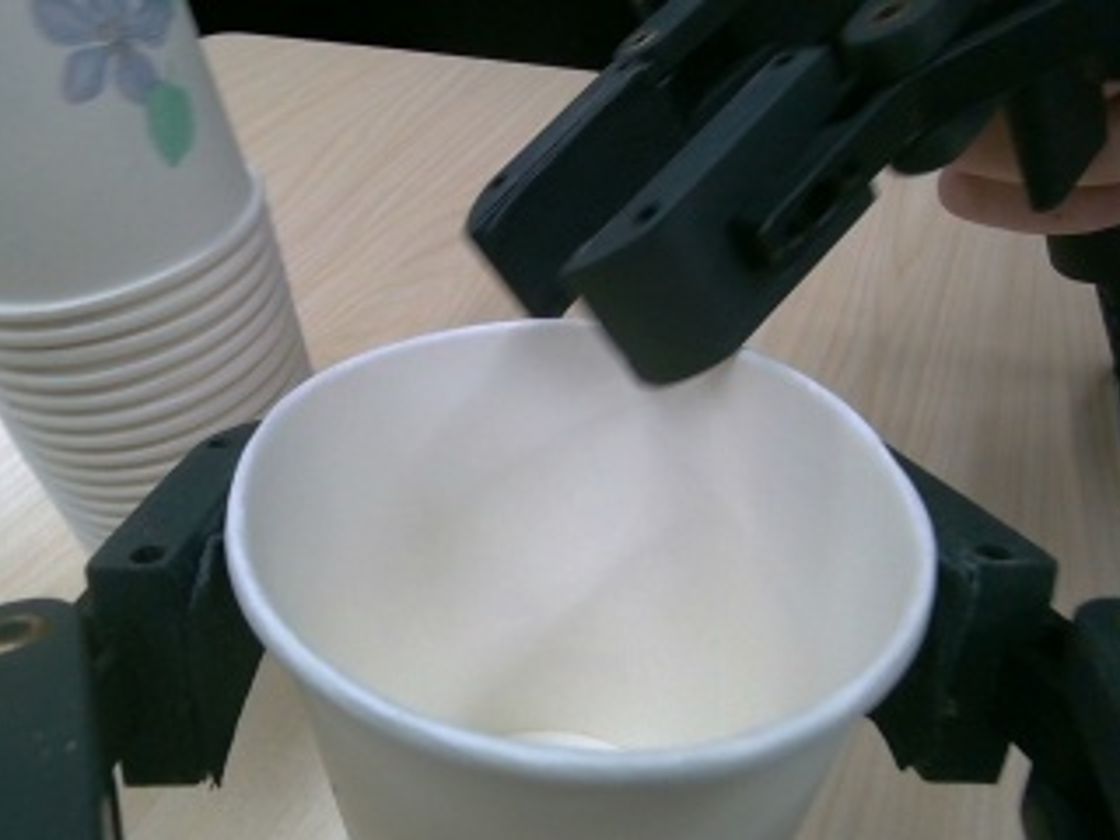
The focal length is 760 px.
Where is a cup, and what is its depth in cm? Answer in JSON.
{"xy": [558, 526], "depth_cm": 10.4}
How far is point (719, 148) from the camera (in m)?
0.09
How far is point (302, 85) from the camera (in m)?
0.51
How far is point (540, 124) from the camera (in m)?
0.44
